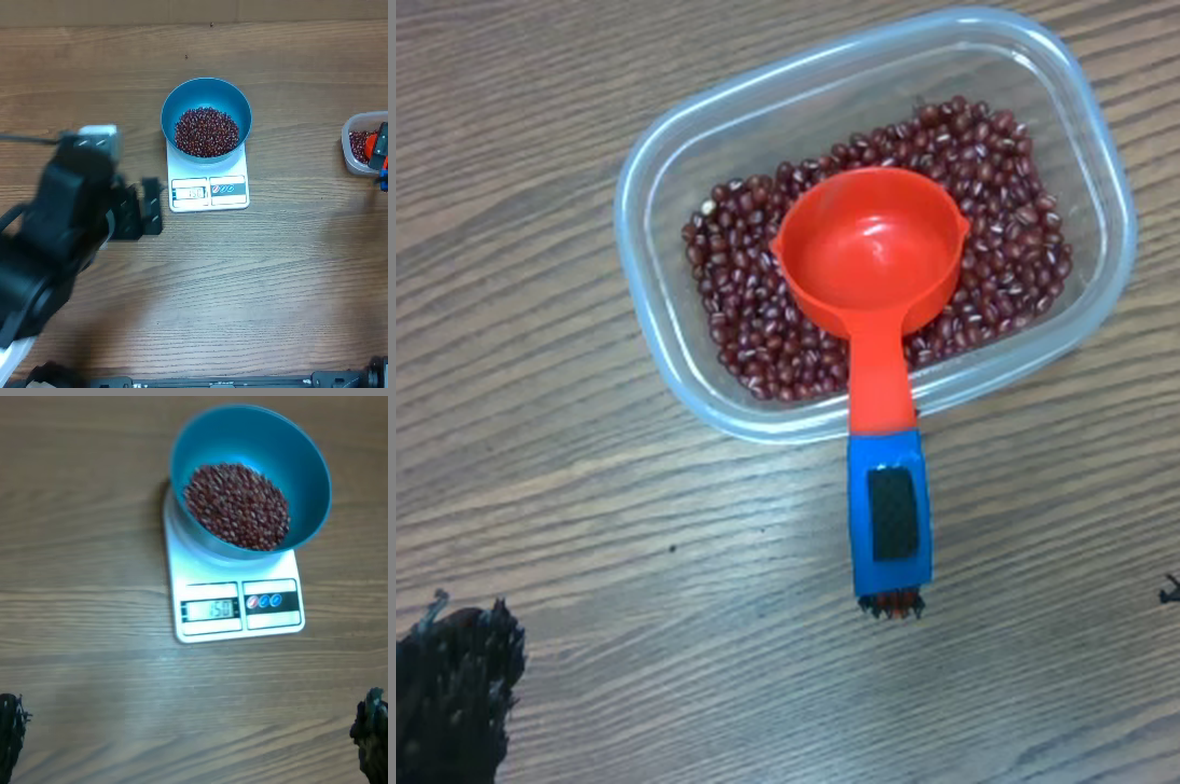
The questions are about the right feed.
Question: Based on the wrist camera, what up or down move of the end effector aligns it with the red scoop seen at (871, 258)?
Answer: I'd say 0.6 centimeters up.

Question: Please tell me the depth of the red scoop seen at (871, 258) as seen from the camera.
Answer: Its depth is about 26.2 centimeters.

